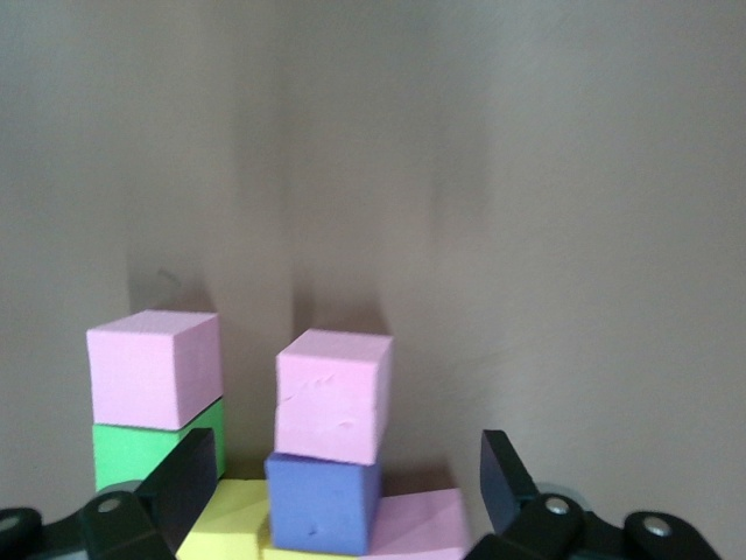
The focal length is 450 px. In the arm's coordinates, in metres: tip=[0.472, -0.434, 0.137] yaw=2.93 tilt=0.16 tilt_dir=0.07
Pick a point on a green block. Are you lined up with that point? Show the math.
Green block: at (128, 454)
Going straight down, the gripper lands at: (385, 368)
Error right in the image ≈ -0.160 m
Error up in the image ≈ -0.056 m
Image right, in the arm's axes = (cos(yaw), sin(yaw)) = (cos(2.93), sin(2.93)) = (-0.978, 0.210)
Image up, in the arm's axes = (-sin(yaw), cos(yaw)) = (-0.210, -0.978)
Move = error right × image right + error up × image up = -0.160 × (-0.978, 0.210) + (-0.056) × (-0.210, -0.978) = (0.168, 0.021) m
Goal = tip + move = (0.472, -0.434) + (0.168, 0.021) = (0.640, -0.413) m
Length of the move = √(0.168² + 0.021²) = 0.169 m
Lined up (within 0.02 m)? 0.169 ≥ 0.02, so no
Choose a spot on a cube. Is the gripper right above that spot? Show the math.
Cube: at (417, 525)
Going straight down, the gripper lands at: (385, 368)
Error right in the image ≈ 0.018 m
Error up in the image ≈ -0.110 m
Image right, in the arm's axes = (cos(yaw), sin(yaw)) = (cos(2.93), sin(2.93)) = (-0.978, 0.210)
Image up, in the arm's axes = (-sin(yaw), cos(yaw)) = (-0.210, -0.978)
Move = error right × image right + error up × image up = 0.018 × (-0.978, 0.210) + (-0.110) × (-0.210, -0.978) = (0.005, 0.111) m
Goal = tip + move = (0.472, -0.434) + (0.005, 0.111) = (0.477, -0.323) m
Length of the move = √(0.005² + 0.111²) = 0.111 m
Lined up (within 0.02 m)? 0.111 ≥ 0.02, so no
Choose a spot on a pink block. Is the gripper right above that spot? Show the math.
Pink block: at (156, 376)
Going straight down, the gripper lands at: (385, 368)
Error right in the image ≈ -0.138 m
Error up in the image ≈ -0.005 m
Image right, in the arm's axes = (cos(yaw), sin(yaw)) = (cos(2.93), sin(2.93)) = (-0.978, 0.210)
Image up, in the arm's axes = (-sin(yaw), cos(yaw)) = (-0.210, -0.978)
Move = error right × image right + error up × image up = -0.138 × (-0.978, 0.210) + (-0.005) × (-0.210, -0.978) = (0.136, -0.024) m
Goal = tip + move = (0.472, -0.434) + (0.136, -0.024) = (0.608, -0.458) m
Length of the move = √(0.136² + (-0.024)²) = 0.138 m
Lined up (within 0.02 m)? 0.138 ≥ 0.02, so no
